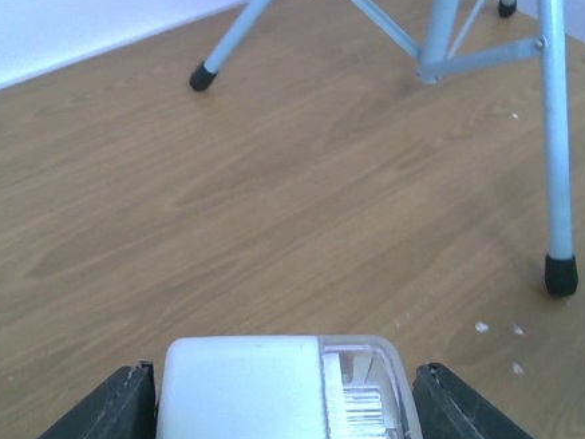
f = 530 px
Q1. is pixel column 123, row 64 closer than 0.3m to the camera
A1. No

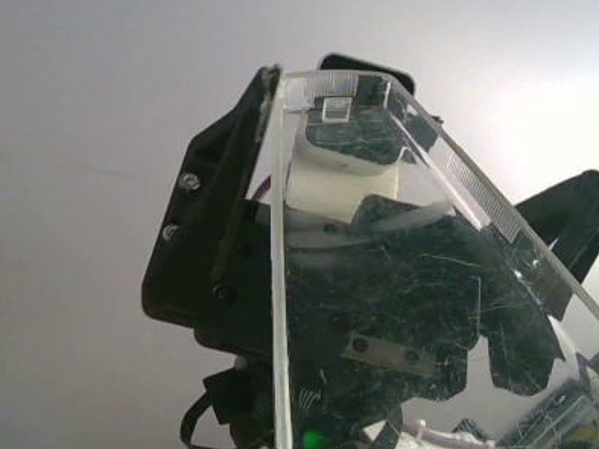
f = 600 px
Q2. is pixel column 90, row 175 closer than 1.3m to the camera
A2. Yes

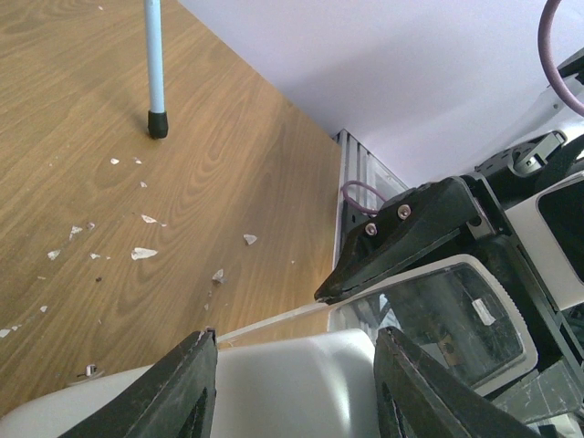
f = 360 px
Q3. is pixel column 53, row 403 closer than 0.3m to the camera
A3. Yes

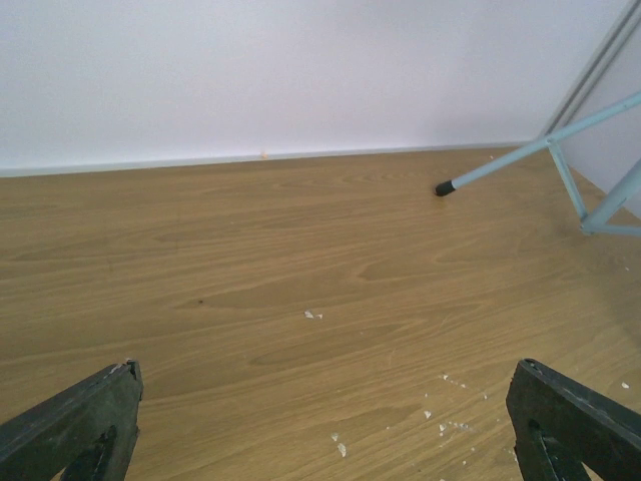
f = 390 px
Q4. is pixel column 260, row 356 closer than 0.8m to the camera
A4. Yes

